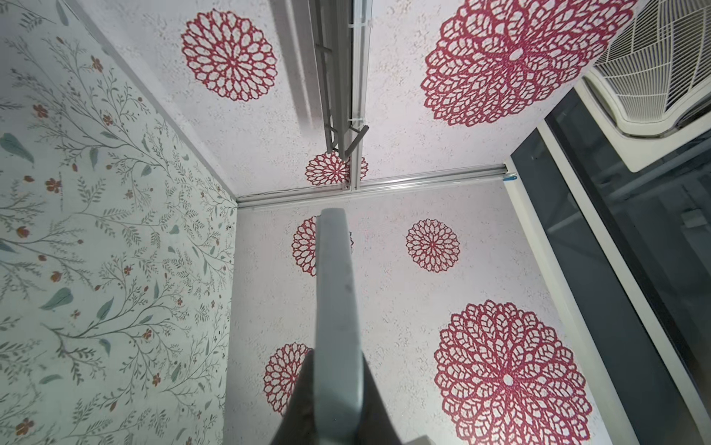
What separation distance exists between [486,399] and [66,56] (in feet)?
3.391

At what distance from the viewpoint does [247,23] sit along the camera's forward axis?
432 mm

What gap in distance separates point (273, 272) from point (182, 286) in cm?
32.6

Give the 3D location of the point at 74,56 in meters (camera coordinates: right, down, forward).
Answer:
(-0.352, -0.208, 0.337)

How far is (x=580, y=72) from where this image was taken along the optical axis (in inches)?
22.11

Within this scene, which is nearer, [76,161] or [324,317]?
[324,317]

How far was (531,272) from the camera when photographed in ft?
2.474

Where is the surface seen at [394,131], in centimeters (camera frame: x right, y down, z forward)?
(16.2, -22.6, 67.9)

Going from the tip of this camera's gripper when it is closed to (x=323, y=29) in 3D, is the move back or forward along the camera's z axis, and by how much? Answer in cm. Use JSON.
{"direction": "forward", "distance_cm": 26.4}

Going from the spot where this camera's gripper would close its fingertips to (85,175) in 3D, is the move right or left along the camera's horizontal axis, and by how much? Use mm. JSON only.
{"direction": "left", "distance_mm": 335}

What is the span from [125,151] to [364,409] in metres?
0.509

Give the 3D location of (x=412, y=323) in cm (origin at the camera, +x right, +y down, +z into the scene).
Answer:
(22.7, 28.2, 72.8)

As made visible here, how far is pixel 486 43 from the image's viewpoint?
19.22 inches

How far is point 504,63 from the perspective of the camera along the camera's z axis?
52.8 centimetres

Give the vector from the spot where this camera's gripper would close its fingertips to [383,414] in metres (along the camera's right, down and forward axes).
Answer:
(0.013, -0.005, -0.031)

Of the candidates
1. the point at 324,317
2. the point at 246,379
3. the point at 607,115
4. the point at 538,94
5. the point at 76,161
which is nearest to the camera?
the point at 324,317

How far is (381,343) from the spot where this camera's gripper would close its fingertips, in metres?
0.694

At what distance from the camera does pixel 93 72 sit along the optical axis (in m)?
0.364

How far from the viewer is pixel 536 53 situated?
51.3 centimetres

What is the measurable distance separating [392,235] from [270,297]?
0.435 meters

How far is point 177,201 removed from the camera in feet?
1.722

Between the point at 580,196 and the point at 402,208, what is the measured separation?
1.704 m

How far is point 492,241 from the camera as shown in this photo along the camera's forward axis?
79.8 cm

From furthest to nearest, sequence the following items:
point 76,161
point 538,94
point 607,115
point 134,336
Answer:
point 607,115 → point 538,94 → point 134,336 → point 76,161

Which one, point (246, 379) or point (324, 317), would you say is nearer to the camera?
point (324, 317)

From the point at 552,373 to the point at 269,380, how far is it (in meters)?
0.761

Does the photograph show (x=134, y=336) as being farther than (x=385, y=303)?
No
